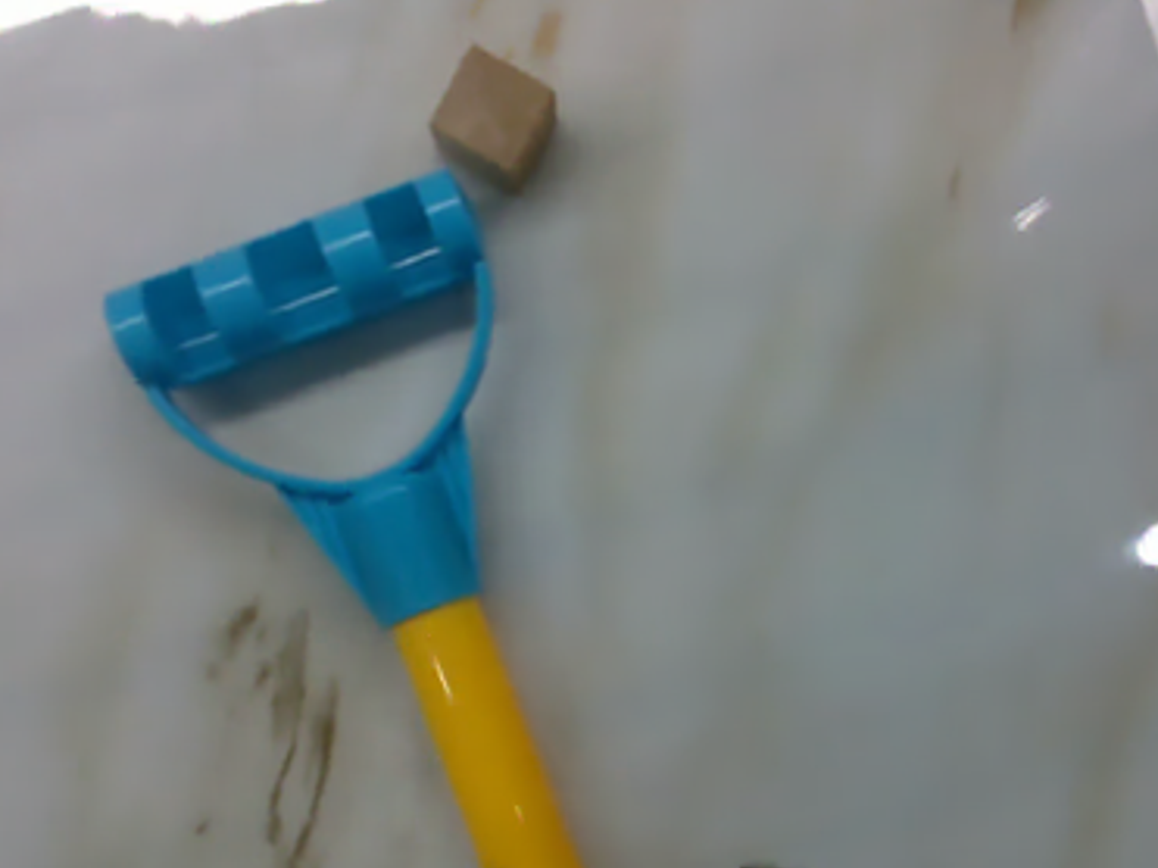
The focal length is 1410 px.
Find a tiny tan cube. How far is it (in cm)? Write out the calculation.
Position in the image: (497, 110)
Edges: (447, 94), (545, 147)
Size in the image = √((545 - 447)² + (147 - 94)²) = 111 px
True size ≈ 2.2 cm
Distance from the camera = focal length × true size / size in the image = 1410 × 2.2 / 111 = 27.9 cm
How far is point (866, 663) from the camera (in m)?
0.301
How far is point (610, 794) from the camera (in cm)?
29.9
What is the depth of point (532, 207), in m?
0.304
